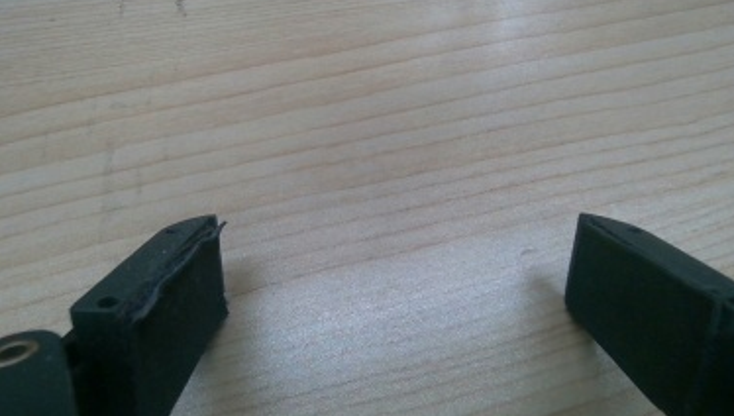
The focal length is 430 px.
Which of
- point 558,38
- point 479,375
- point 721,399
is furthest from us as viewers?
point 558,38

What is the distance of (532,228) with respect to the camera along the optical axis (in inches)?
4.57

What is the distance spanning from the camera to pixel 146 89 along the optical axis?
5.21 inches

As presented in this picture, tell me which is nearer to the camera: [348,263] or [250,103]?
[348,263]

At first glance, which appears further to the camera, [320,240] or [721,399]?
[320,240]

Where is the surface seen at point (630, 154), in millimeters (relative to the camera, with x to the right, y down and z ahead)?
(77, -16, 127)

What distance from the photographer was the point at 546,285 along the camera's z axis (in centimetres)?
10.9

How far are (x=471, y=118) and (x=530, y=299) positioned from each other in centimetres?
5.6

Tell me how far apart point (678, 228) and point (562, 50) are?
67mm

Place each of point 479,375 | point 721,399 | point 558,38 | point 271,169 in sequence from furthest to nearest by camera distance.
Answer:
point 558,38
point 271,169
point 479,375
point 721,399

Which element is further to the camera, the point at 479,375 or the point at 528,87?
the point at 528,87

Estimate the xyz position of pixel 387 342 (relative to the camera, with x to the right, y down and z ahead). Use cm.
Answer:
(0.5, 3.2, 10.2)

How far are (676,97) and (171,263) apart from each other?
0.153 meters

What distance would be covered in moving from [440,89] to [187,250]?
94 millimetres

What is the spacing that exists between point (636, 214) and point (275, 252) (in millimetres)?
99

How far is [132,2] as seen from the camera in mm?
150

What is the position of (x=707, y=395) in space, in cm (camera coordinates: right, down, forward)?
(5.1, 2.8, 6.6)

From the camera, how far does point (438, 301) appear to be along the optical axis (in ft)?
0.349

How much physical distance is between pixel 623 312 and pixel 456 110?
0.245 feet

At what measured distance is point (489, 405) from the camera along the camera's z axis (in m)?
0.096

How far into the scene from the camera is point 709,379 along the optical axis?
2.56 inches

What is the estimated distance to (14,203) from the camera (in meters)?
0.113

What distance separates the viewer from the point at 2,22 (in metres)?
0.143
